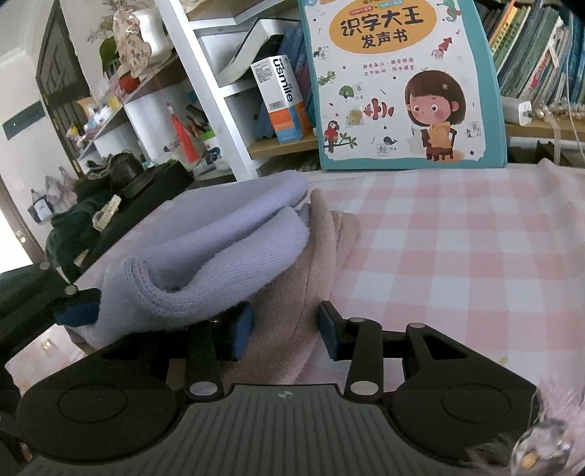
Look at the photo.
(1) What's the z-distance of the pink checked tablecloth at <457, 249> from the camera?
[A] 91 millimeters [B] 49 millimeters [C] 27 millimeters [D] 168 millimeters
Solution: [D]
(2) please estimate depth for point <446, 43>
[A] 199 millimeters [B] 285 millimeters [C] 98 millimeters [D] 140 millimeters
Solution: [A]
(3) How much deeper does the watch at <108, 212> sit in the image than point <147, 282>?
[A] 113 millimeters [B] 434 millimeters [C] 848 millimeters [D] 222 millimeters
Solution: [B]
(4) Which of point <61, 292> and point <310, 44> is the camera farther from?
[A] point <310, 44> [B] point <61, 292>
Solution: [A]
(5) what is distance of point <71, 209> to the camera
[A] 297 millimeters [B] 557 millimeters [C] 1044 millimeters
Solution: [B]
(6) If I'm looking through this camera, how far away is point <364, 85>?
[A] 411 millimeters [B] 286 millimeters
Solution: [B]
(7) Measure the watch at <108, 212> to point <364, 85>, straight line.
[A] 548 millimeters [B] 1065 millimeters [C] 2070 millimeters [D] 4025 millimeters
Solution: [A]
